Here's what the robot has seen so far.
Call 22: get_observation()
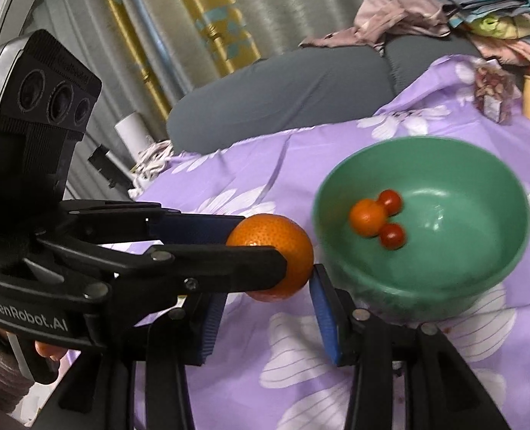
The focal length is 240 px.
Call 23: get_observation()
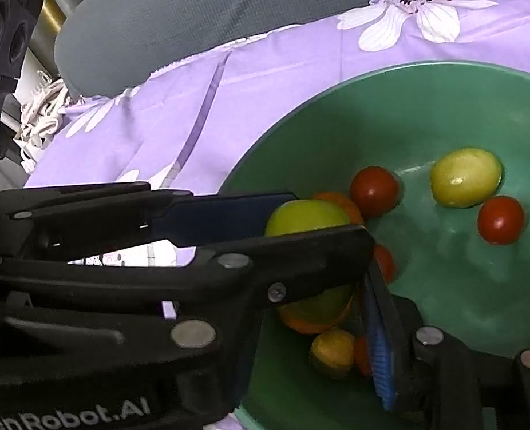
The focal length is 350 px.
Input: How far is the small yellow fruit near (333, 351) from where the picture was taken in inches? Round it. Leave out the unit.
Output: 7
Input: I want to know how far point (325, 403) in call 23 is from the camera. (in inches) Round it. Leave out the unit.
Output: 6
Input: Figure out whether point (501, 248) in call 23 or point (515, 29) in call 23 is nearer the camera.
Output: point (501, 248) in call 23
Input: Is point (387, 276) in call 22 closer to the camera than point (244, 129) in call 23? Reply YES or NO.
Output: YES
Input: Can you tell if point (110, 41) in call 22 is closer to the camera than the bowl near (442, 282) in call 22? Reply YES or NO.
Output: NO
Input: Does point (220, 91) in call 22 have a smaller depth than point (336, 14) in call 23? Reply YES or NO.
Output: NO
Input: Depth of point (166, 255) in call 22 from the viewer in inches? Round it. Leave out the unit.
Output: 3
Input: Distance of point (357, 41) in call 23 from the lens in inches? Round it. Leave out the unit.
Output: 14
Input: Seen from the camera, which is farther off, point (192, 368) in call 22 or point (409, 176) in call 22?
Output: point (409, 176) in call 22
